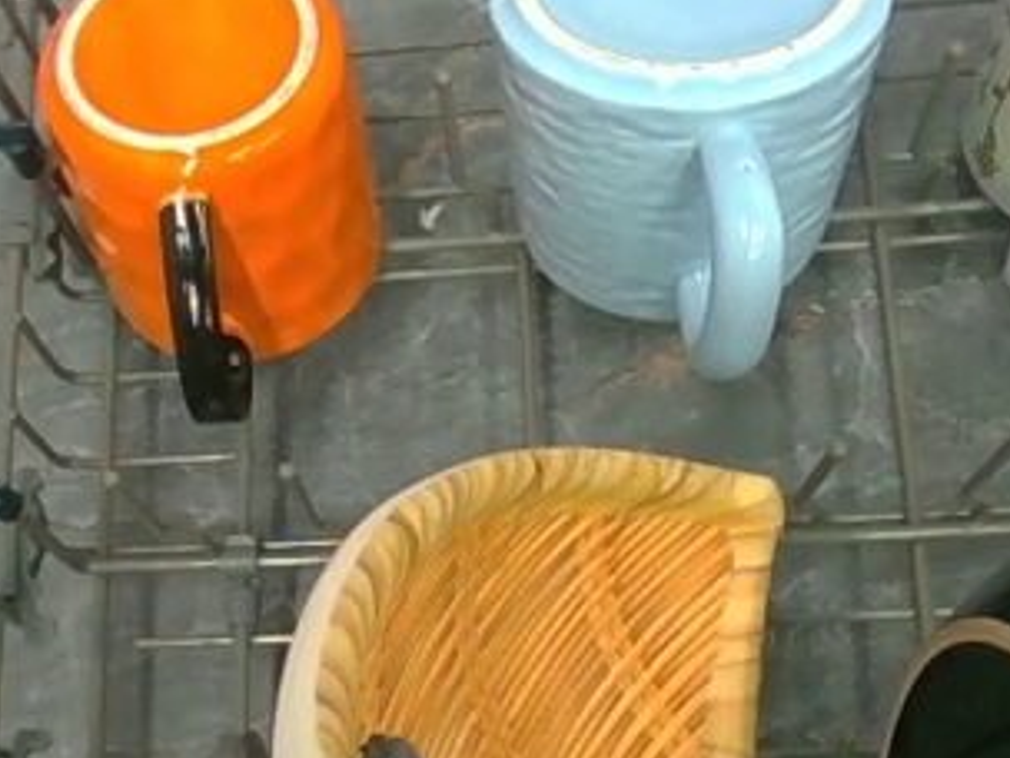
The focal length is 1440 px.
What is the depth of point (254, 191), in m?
0.369
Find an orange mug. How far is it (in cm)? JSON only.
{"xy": [197, 81], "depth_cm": 38.4}
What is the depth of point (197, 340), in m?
0.375
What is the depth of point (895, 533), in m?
0.405
